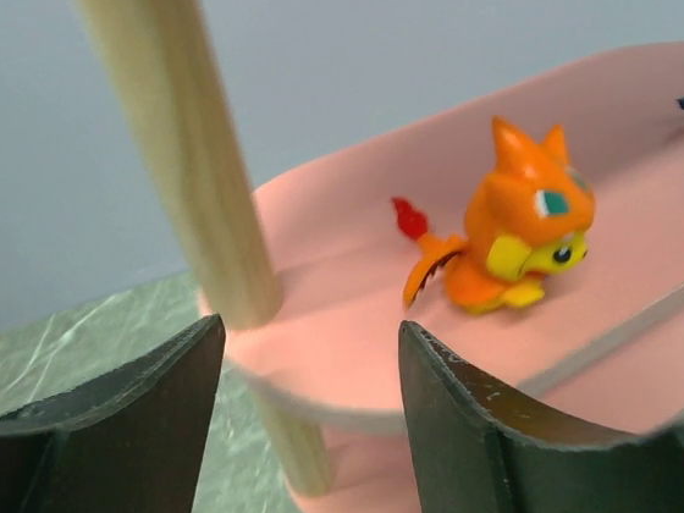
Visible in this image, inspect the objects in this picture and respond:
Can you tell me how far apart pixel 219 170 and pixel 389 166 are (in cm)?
13.7

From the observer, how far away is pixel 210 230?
0.155 m

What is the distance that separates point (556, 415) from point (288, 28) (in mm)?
423

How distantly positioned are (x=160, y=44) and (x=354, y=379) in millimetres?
116

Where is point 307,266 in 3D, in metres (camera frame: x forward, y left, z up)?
(0.210, 0.015, -0.005)

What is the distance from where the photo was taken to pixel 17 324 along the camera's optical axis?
1.635ft

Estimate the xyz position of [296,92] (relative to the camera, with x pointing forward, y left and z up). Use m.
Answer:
(0.467, 0.045, 0.159)

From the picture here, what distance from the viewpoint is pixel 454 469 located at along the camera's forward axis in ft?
0.275

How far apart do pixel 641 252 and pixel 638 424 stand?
176 mm

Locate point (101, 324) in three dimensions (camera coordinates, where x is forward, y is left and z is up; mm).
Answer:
(483, 248, -70)

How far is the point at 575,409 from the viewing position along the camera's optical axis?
0.321m

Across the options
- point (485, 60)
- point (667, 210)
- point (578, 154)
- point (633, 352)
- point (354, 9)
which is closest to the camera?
point (667, 210)

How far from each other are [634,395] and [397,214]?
231 millimetres

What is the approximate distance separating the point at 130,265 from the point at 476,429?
1.653 feet

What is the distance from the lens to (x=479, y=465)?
0.071 m

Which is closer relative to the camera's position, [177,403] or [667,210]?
[177,403]

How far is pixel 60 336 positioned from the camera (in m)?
0.476

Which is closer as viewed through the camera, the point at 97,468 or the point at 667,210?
the point at 97,468

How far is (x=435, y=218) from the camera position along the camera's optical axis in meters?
0.225

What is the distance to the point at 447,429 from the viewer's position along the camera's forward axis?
0.295ft

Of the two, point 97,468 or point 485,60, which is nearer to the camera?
point 97,468

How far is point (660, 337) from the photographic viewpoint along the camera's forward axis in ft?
1.169

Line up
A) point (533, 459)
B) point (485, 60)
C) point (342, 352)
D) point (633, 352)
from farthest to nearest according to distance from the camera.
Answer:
point (485, 60)
point (633, 352)
point (342, 352)
point (533, 459)
